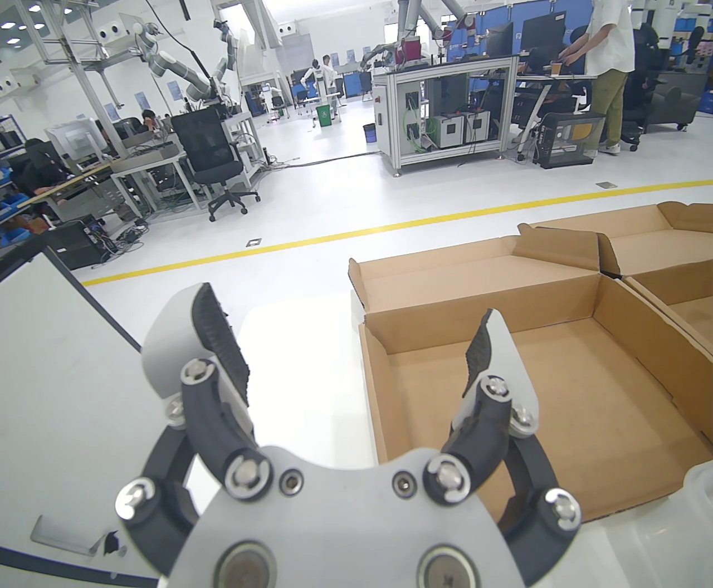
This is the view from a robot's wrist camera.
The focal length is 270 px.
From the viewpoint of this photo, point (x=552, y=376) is 0.299 metres away.
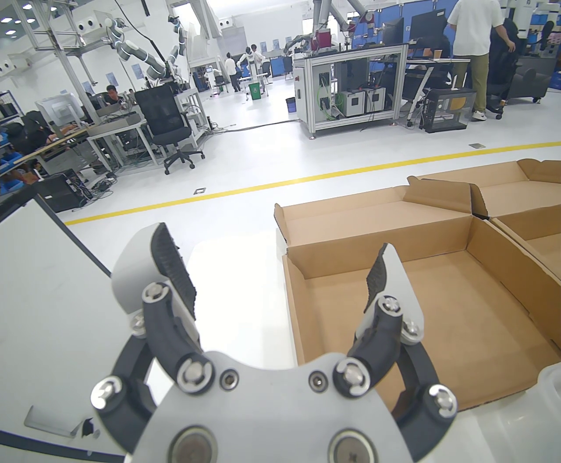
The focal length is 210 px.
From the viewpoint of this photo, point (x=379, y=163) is 2.174 metres away.
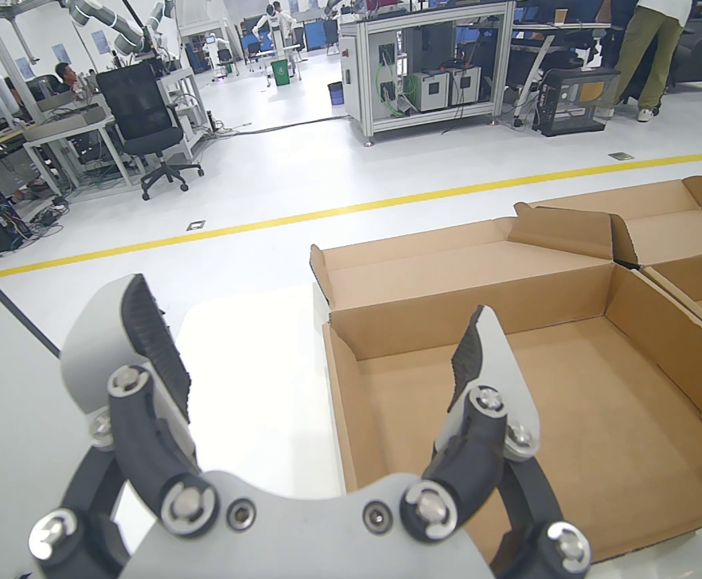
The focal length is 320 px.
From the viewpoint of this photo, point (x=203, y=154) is 3.490 metres away.
